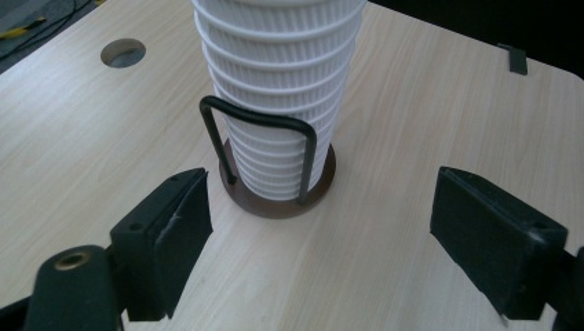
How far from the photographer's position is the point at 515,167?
0.301 m

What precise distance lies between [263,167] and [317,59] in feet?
0.320

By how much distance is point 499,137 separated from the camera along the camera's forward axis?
31.9 cm

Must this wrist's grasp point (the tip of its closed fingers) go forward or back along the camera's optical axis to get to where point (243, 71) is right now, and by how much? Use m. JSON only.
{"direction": "forward", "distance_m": 0.018}

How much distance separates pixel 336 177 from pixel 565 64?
1.348 meters

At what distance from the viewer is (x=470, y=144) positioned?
0.311 meters

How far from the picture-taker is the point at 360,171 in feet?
0.941

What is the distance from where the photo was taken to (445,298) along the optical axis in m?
0.236

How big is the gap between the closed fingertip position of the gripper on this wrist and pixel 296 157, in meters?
0.083

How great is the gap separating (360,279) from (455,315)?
7.7cm

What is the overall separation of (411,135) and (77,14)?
5.195 ft

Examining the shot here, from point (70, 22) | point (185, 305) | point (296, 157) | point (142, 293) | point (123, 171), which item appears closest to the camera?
point (142, 293)

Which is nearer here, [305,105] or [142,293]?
[142,293]

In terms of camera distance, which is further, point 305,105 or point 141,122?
point 141,122

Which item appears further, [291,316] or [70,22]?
[70,22]

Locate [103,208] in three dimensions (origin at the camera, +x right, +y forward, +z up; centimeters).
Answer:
(-16.0, 25.3, -3.8)

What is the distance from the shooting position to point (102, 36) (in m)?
0.353

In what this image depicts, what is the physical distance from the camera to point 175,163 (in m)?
0.279

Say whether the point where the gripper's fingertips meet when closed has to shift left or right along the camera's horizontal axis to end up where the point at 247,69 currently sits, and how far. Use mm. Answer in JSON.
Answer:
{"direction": "left", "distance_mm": 30}

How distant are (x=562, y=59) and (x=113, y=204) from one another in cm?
150.7

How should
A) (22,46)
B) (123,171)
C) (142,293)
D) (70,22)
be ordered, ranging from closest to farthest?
(142,293), (123,171), (22,46), (70,22)

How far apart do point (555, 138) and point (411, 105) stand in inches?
6.32

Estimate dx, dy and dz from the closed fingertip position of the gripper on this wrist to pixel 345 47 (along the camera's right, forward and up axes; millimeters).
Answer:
(13, 20, 59)

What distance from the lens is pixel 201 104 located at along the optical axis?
6.45 inches

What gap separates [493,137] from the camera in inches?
12.53

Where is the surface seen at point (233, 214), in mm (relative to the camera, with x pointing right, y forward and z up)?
(-50, 259, -43)

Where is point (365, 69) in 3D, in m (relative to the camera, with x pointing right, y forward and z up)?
(0.089, 0.354, 0.113)
